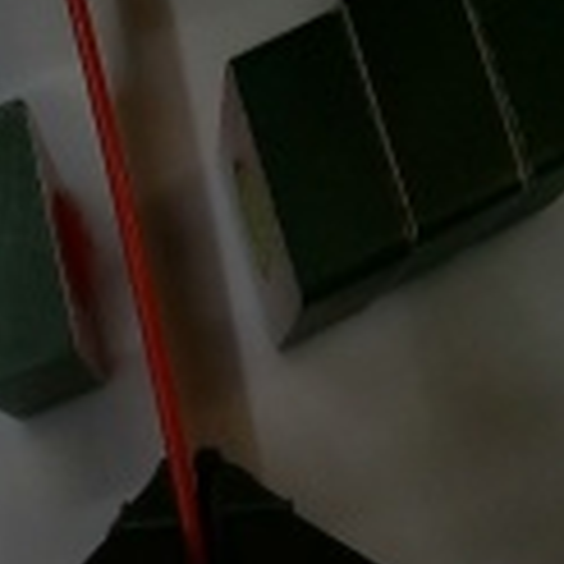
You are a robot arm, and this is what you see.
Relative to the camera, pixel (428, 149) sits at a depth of 13 cm.
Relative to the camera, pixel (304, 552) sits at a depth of 10 cm.
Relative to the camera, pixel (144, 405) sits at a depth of 15 cm.
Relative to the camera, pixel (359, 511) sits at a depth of 15 cm.
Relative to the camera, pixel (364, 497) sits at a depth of 15 cm.
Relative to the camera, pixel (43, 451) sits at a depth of 15 cm.
